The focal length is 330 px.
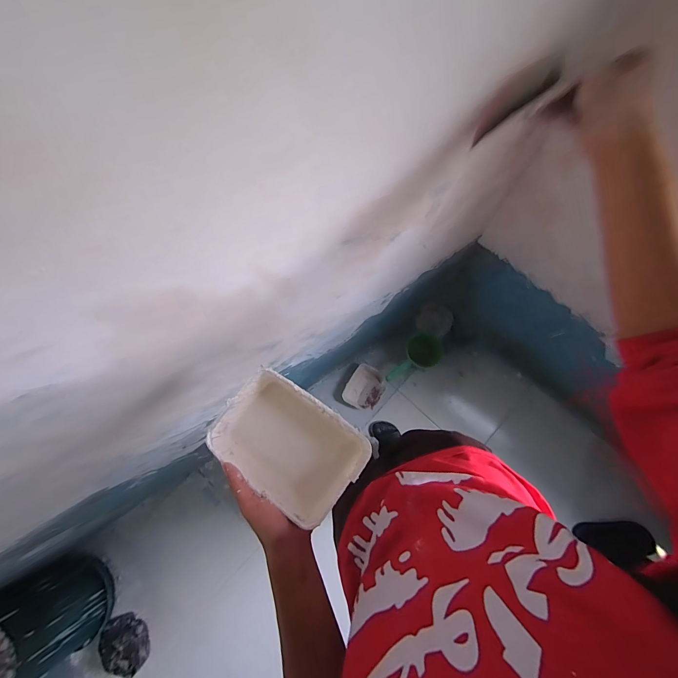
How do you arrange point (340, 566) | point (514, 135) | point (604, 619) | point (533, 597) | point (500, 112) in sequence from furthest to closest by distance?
point (340, 566) → point (514, 135) → point (500, 112) → point (533, 597) → point (604, 619)

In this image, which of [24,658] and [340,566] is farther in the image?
[24,658]

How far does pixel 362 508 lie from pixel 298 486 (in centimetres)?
14.1

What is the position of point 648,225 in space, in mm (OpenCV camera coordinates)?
(285, -105, 307)

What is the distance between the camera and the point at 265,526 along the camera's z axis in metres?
0.363

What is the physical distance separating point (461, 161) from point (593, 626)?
18.82 inches

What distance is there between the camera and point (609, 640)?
0.185 meters

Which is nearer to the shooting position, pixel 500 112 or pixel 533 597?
pixel 533 597

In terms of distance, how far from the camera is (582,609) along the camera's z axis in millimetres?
204

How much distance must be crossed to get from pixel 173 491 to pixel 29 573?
48.3 centimetres

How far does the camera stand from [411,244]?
62.3cm

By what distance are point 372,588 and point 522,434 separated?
48.22 inches

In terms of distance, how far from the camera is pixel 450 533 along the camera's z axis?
0.354m

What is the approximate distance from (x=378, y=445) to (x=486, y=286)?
0.651 m

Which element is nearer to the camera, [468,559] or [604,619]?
[604,619]

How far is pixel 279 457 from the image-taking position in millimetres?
442

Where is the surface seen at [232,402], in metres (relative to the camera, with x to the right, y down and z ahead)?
(-0.132, 0.079, 0.414)

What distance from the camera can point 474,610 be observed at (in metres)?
0.248

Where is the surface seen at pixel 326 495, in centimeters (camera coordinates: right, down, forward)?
(-1.6, 19.5, 41.5)

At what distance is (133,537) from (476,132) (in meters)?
1.694

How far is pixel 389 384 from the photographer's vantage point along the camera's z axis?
134.5 centimetres

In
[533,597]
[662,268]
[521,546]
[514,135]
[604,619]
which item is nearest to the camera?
[604,619]

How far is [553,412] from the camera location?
1246 millimetres
